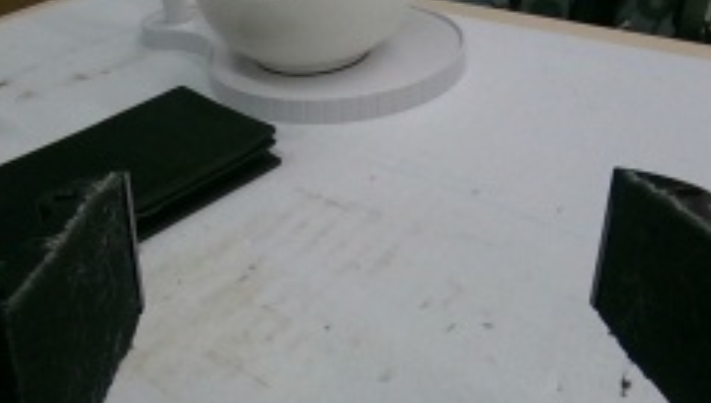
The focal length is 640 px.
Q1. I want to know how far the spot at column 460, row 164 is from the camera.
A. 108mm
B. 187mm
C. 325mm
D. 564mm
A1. C. 325mm

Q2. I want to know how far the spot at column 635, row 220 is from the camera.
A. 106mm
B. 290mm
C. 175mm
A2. A. 106mm

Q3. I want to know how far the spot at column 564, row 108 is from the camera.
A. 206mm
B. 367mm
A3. B. 367mm

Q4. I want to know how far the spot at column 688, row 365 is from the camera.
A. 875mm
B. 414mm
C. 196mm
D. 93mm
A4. D. 93mm

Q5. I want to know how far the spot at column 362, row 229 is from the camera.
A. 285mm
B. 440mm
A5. A. 285mm

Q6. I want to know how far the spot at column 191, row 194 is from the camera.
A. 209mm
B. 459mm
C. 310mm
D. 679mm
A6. C. 310mm

